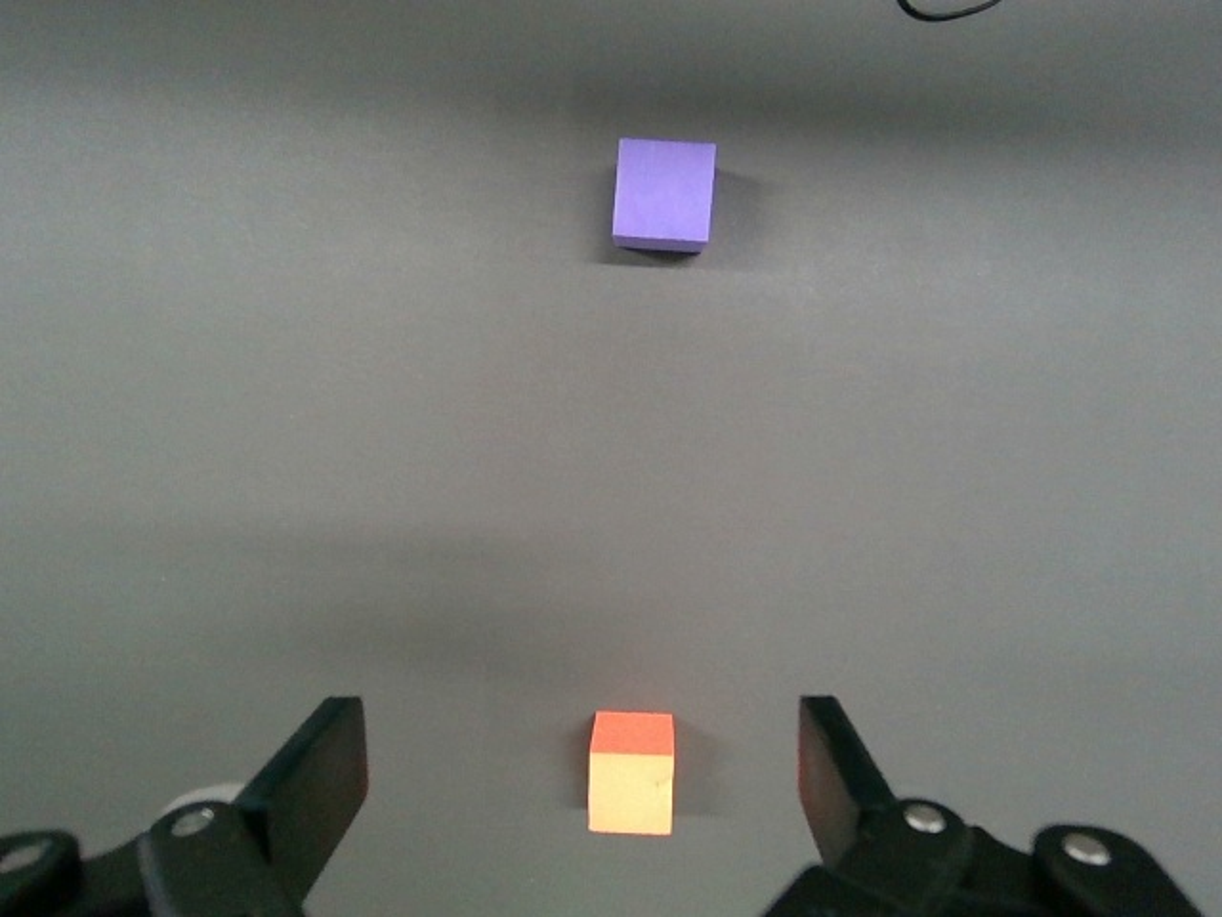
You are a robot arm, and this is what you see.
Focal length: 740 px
Q1. What's the range from the camera to the purple block at (667,193) in cm?
A1. The depth is 46.4 centimeters.

Q2. The orange block at (631,770): how wide in cm?
A2. Somewhere near 6.1 centimeters.

Q3. What's the range from the camera to the orange block at (631,770) in cm?
A3. About 52.3 centimeters.

